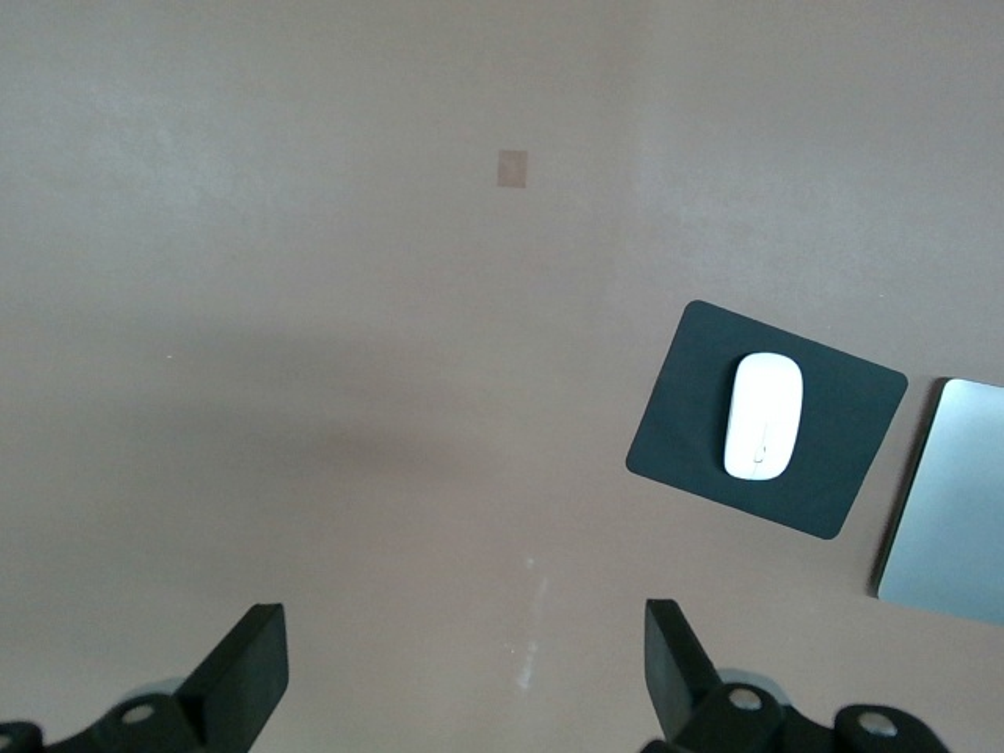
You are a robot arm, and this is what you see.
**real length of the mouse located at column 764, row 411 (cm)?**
Approx. 10.9 centimeters

